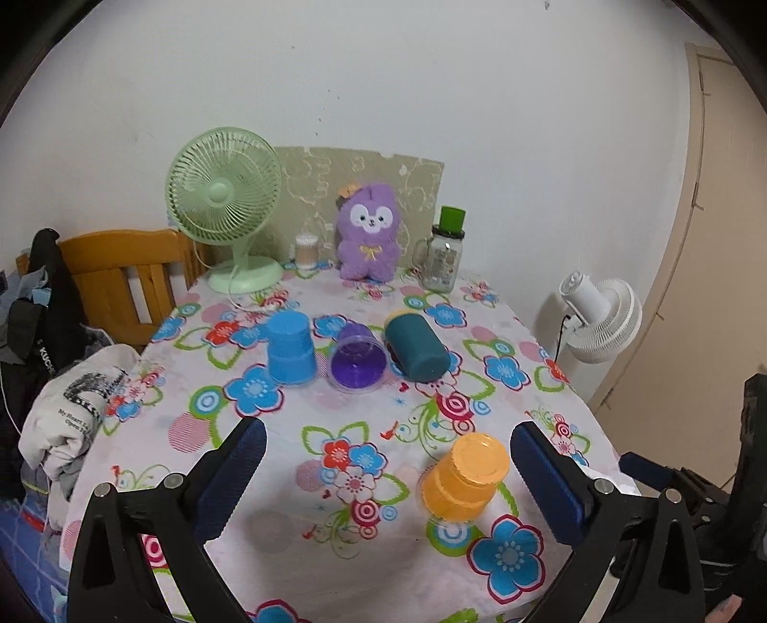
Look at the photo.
Q: Wider than 9 cm? I mean the purple plush. (yes/no)
A: yes
Q: How far does the green fan seen at [225, 178] sit from the purple cup seen at [358, 358]?
A: around 37 cm
Q: Determine whether the purple cup seen at [358, 358] or the orange cup seen at [459, 487] is closer to the camera.
A: the orange cup
